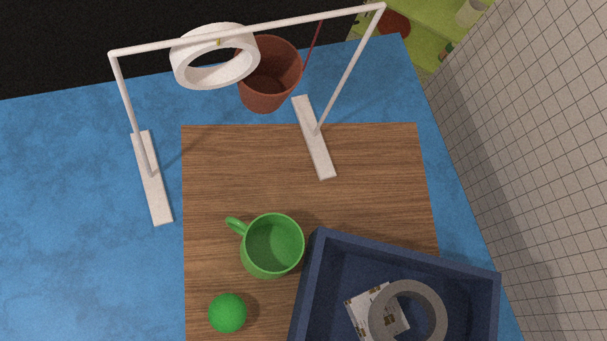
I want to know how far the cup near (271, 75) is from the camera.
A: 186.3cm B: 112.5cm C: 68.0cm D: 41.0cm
C: 68.0cm
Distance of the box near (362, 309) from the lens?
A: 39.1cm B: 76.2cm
B: 76.2cm
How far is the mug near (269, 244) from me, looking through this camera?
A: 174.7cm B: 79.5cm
B: 79.5cm
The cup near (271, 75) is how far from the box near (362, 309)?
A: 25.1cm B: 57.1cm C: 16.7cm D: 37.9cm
D: 37.9cm
